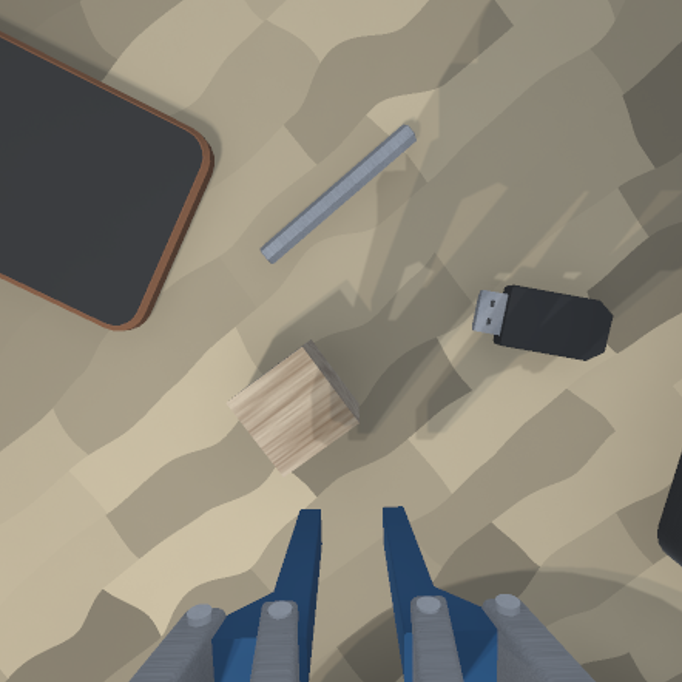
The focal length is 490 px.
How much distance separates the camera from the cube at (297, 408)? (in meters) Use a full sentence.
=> The cube at (297, 408) lies at roughly 0.146 meters from the camera.
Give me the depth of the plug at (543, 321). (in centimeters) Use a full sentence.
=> In this image, the depth of the plug at (543, 321) is roughly 16.0 centimeters.
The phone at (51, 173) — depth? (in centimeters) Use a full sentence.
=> In this image, the depth of the phone at (51, 173) is roughly 16.3 centimeters.
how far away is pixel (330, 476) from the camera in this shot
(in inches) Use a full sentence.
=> The depth of pixel (330, 476) is 7.0 inches.
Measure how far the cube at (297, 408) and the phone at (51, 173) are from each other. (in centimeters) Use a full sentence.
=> The straight-line distance between the cube at (297, 408) and the phone at (51, 173) is 11.1 centimeters.
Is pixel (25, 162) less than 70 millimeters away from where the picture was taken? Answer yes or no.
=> no
